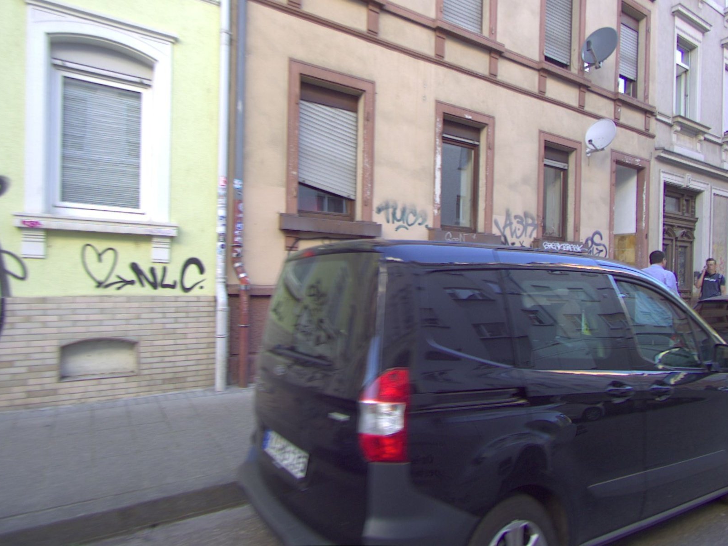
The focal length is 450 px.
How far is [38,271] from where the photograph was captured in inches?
173

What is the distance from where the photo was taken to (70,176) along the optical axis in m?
4.79

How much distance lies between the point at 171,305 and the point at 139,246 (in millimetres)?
715

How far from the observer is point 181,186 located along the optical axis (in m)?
5.15

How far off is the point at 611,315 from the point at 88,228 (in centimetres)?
472

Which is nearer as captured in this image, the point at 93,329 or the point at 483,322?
the point at 483,322

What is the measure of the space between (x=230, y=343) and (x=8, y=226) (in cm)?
249

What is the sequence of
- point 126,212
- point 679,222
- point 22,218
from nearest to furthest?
point 22,218 < point 126,212 < point 679,222

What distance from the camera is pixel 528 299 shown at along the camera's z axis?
7.58 ft

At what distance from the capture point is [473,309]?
1886mm

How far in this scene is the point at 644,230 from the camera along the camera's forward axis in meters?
10.7

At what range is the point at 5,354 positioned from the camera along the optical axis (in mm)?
4194

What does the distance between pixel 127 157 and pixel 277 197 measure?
1.77 meters

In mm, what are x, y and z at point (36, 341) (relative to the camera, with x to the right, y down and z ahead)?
(-3227, 653, 4303)

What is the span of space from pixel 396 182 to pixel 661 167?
7.95 m

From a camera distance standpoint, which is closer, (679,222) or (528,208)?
(528,208)

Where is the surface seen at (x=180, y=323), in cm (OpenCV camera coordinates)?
(-209, 55, 503)

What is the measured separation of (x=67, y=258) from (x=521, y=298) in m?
4.45

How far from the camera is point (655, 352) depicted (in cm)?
304

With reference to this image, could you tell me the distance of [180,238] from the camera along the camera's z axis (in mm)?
5122

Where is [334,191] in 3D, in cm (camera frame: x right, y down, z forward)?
(-42, -111, 639)

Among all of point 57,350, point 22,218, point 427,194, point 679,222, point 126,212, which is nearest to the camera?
point 22,218

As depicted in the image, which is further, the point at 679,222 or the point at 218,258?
the point at 679,222
